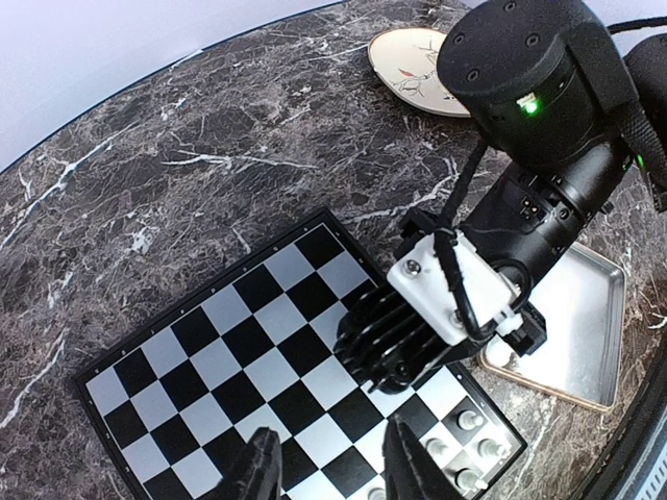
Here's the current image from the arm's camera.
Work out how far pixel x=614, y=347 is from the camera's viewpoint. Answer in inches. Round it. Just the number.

11

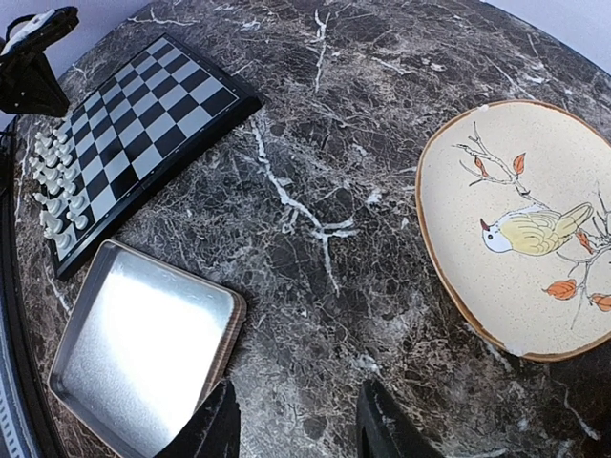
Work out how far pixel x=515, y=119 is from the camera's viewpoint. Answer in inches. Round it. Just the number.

8

